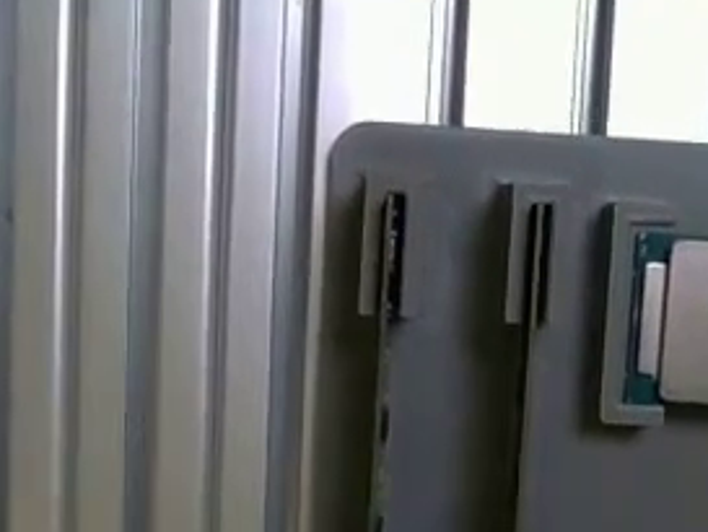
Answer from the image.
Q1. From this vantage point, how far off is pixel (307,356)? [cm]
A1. 28.5

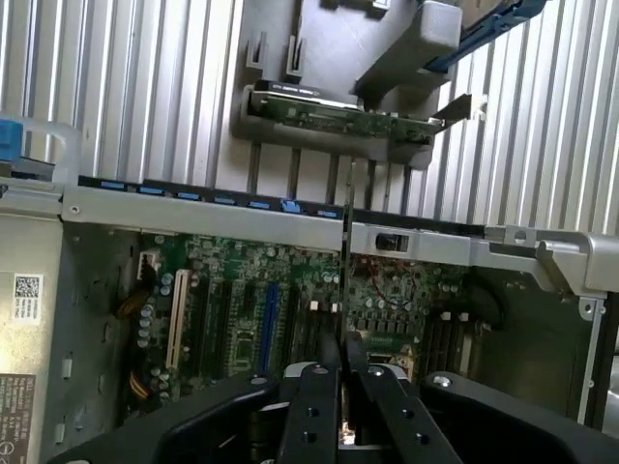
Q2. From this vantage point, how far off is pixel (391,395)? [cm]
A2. 9.3

